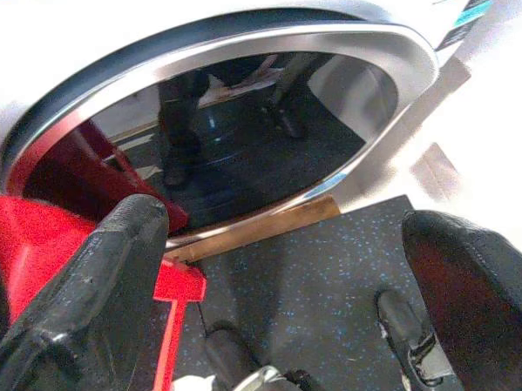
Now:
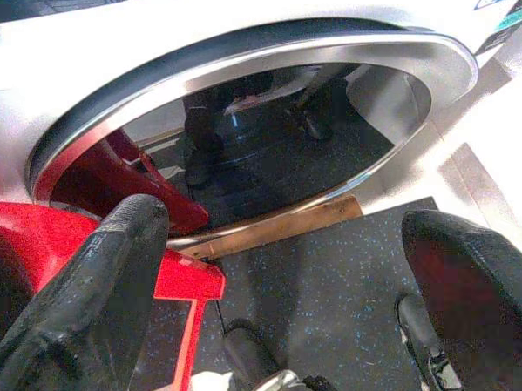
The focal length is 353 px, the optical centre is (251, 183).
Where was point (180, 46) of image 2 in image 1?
[154, 32]
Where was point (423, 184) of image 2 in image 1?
[396, 182]
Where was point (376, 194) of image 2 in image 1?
[352, 193]
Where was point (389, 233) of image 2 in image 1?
[367, 231]
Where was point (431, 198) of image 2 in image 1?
[405, 196]
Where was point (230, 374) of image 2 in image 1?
[213, 377]
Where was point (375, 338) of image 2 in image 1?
[355, 334]
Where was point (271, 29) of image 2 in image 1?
[242, 17]
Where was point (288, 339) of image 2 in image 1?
[270, 339]
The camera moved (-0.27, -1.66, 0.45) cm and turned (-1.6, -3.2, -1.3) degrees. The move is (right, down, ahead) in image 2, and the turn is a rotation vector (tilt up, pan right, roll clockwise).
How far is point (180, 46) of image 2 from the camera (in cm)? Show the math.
Same point in image 1: (154, 32)
Lens distortion: small
With the camera's turn undone = (154, 32) rotated by (1.6, 3.2, 1.3) degrees = (177, 20)
Shift in y = 20 − 46 = -26 px
Pixels from centre = 20 − 183 = -163 px
Depth = (focal length × move down − pixels from centre × move ahead) / shift = (353 × (-1.66) − (-163) × 0.45) / (-26) = (-585.98 − (-73.35)) / (-26) = -512.63 / (-26) = 19.7 cm
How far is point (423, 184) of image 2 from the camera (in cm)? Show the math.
Same point in image 1: (396, 182)
Lens distortion: small
With the camera's turn undone = (396, 182) rotated by (1.6, 3.2, 1.3) degrees = (420, 176)
Shift in y = 176 − 184 = -8 px, too small to triangulate
Estimated depth ≈ 72.6 cm
